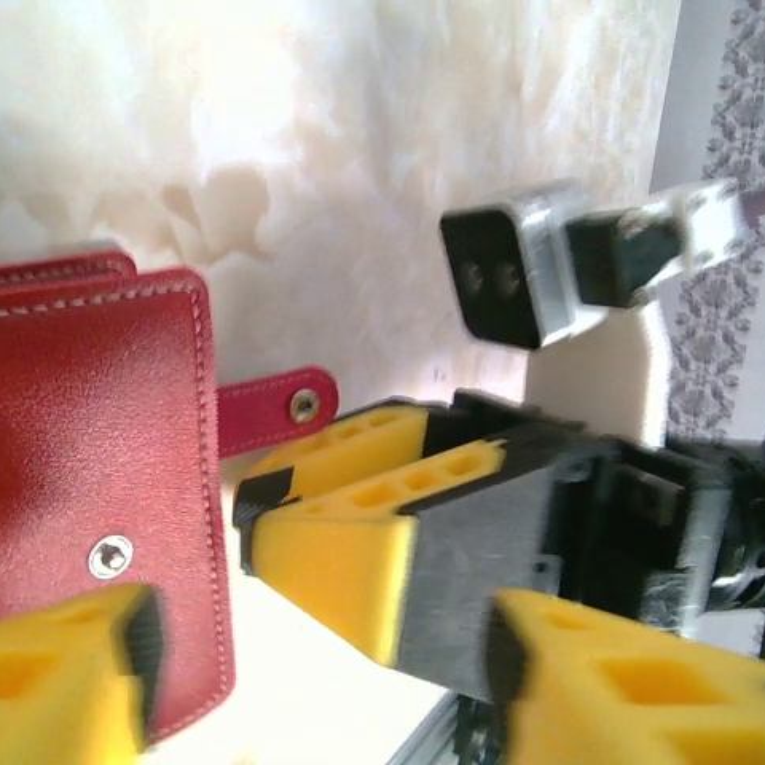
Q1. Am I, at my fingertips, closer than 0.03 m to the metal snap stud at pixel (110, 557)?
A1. no

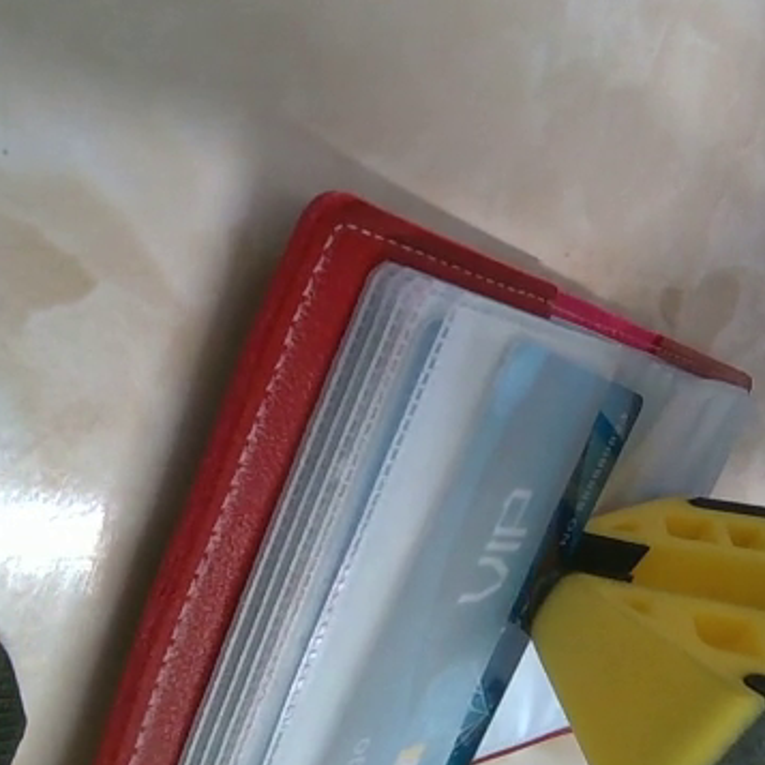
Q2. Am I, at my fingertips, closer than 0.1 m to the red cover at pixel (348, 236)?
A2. yes

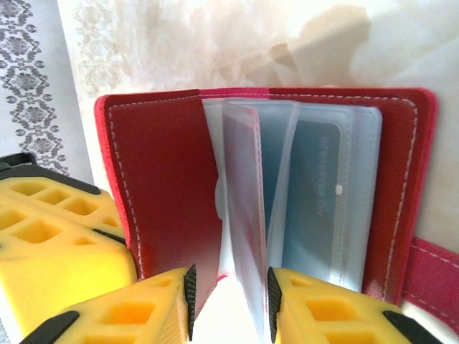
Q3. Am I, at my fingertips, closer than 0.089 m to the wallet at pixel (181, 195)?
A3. yes

